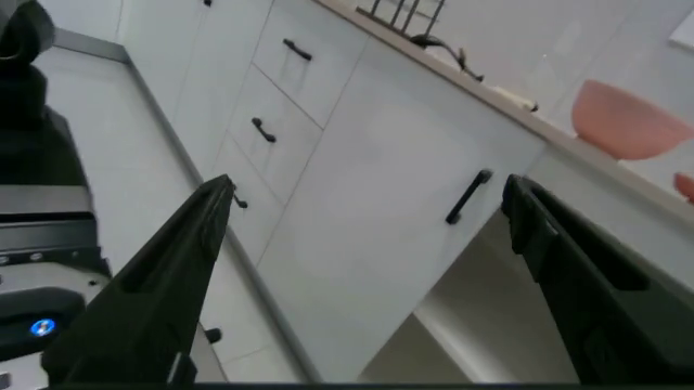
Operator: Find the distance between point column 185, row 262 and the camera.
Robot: 8.6cm
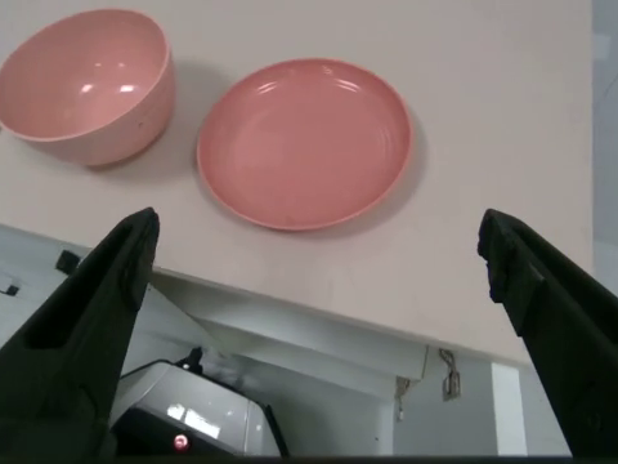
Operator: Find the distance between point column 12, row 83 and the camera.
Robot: 32.8cm
